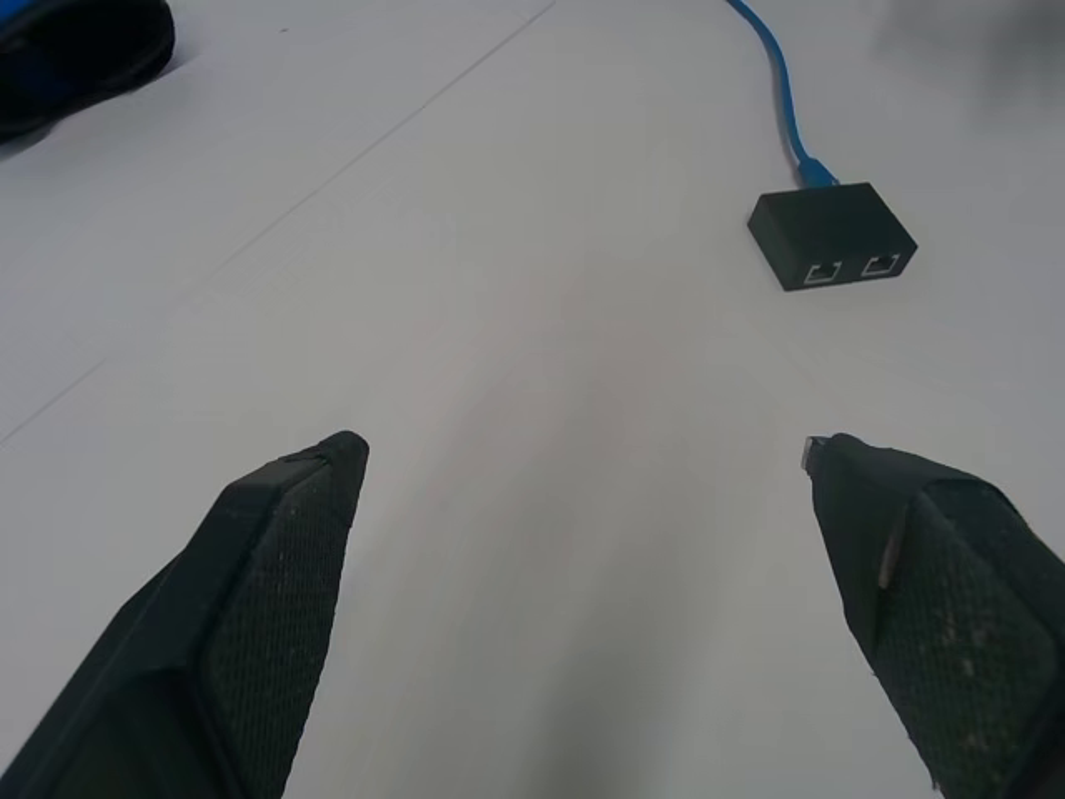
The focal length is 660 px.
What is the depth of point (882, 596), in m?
0.078
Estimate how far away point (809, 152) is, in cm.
31.9
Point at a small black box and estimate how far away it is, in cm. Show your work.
Location: (834, 233)
Opposite edges: (760, 244), (900, 225)
Size in pixels = √((900 - 760)² + (244 - 225)²) = 141 px
Physical size ≈ 5.7 cm
Depth = focal length · physical size / size in pixels = 660 · 5.7 / 141 = 26.7 cm
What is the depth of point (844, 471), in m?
0.088
